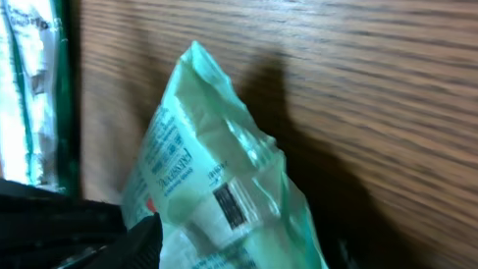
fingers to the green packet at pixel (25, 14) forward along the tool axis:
115mm
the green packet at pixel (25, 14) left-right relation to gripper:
left
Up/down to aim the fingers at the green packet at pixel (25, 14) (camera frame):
up
